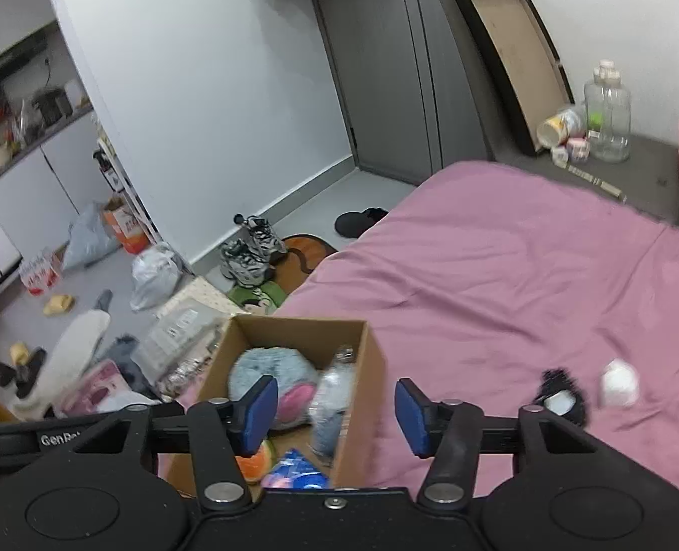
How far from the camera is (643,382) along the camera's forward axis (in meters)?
0.290

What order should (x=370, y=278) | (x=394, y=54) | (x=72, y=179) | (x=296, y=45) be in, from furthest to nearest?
(x=72, y=179)
(x=296, y=45)
(x=394, y=54)
(x=370, y=278)

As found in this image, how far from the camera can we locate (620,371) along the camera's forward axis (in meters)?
0.286

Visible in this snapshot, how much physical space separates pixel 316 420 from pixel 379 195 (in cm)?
133.1

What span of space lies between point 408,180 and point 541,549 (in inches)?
64.15

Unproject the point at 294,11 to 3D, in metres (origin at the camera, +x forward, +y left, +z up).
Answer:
(1.232, 0.176, 1.068)

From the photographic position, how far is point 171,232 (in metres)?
1.331

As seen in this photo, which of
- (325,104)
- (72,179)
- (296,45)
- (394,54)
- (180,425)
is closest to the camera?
(180,425)

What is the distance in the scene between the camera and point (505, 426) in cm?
8.5

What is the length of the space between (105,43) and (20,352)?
1.451 m

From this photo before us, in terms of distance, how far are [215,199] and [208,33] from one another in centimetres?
65.0

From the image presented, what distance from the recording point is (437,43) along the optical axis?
1.054 m

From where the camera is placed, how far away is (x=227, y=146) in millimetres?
1332

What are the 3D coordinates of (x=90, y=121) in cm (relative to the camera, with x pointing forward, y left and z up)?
(177.7, 151.1, 96.7)

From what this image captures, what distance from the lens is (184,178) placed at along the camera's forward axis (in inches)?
50.34

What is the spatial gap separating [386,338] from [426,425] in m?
0.352

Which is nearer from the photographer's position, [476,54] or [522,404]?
[522,404]

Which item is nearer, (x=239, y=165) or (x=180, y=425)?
(x=180, y=425)

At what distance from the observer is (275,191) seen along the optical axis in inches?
61.27

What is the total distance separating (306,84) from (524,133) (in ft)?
3.352

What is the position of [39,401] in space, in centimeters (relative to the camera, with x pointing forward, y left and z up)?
(108.1, 120.3, -48.7)

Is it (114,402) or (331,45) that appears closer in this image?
(114,402)

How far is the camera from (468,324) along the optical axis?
1.379ft
